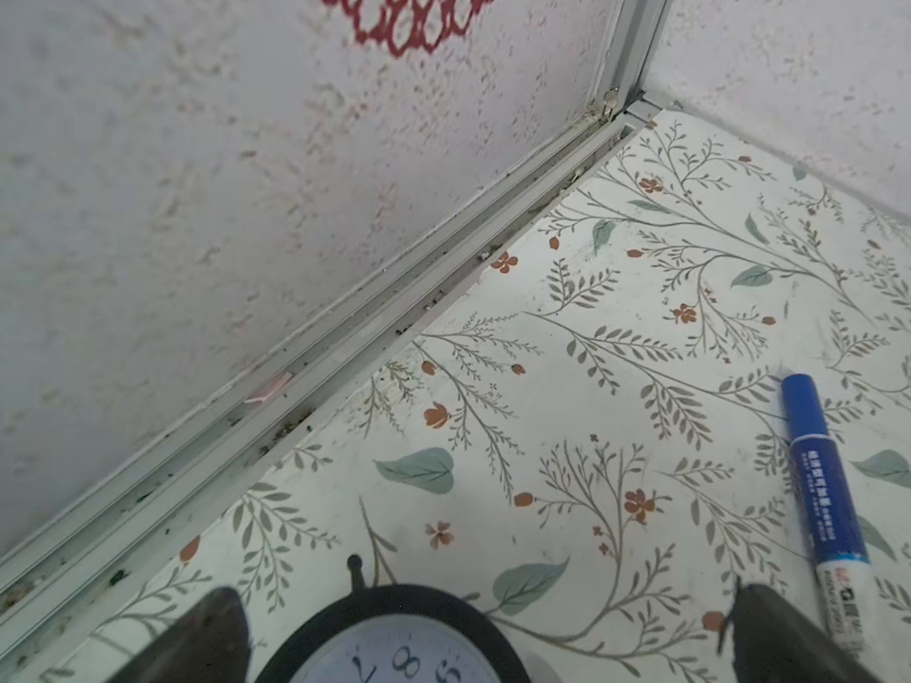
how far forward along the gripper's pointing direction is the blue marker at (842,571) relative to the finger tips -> 0.074 m
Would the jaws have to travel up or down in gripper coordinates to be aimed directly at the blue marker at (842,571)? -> down
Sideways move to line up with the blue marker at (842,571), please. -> right: 0.137 m
